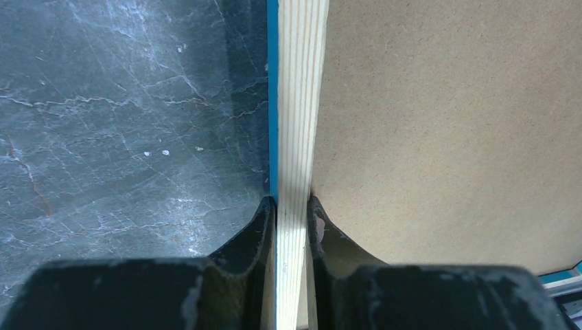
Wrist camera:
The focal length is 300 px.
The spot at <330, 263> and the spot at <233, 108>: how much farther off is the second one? 4.7 centimeters
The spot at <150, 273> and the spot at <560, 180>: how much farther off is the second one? 15.6 centimeters
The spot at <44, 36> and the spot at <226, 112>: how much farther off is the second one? 3.0 centimeters
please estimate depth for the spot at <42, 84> 9.7 centimeters
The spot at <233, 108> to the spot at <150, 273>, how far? 9.2 centimeters
